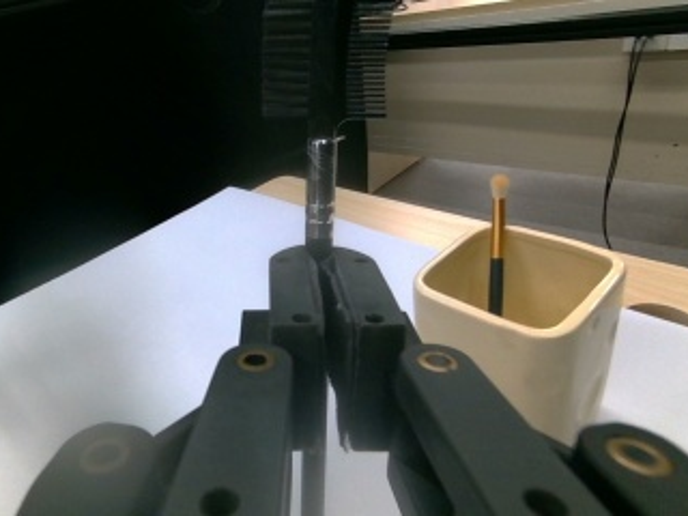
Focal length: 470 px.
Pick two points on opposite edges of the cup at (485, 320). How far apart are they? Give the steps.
True size ≈ 10.3 cm
Endpoints: (416, 303), (612, 352)
Apparent size = √((612 - 416)² + (352 - 303)²) = 202 px
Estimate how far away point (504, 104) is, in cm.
140.9
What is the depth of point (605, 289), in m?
0.21
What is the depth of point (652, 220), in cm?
139.0
